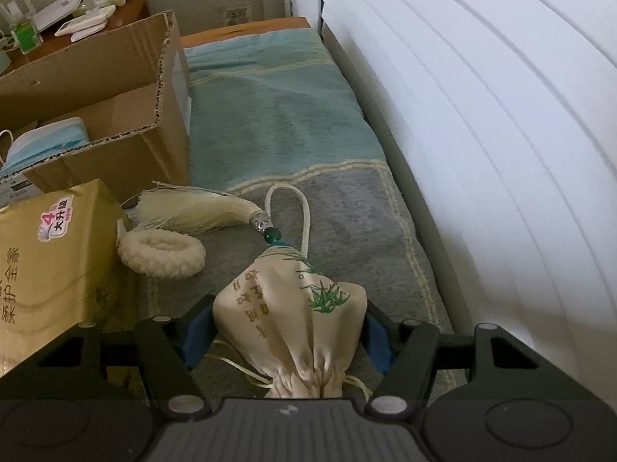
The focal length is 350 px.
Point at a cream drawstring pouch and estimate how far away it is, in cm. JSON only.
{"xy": [294, 322], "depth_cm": 11.2}
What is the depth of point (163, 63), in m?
0.184
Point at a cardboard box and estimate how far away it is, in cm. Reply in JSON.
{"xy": [114, 78], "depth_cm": 25.4}
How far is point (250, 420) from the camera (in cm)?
5.3
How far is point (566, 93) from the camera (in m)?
0.081
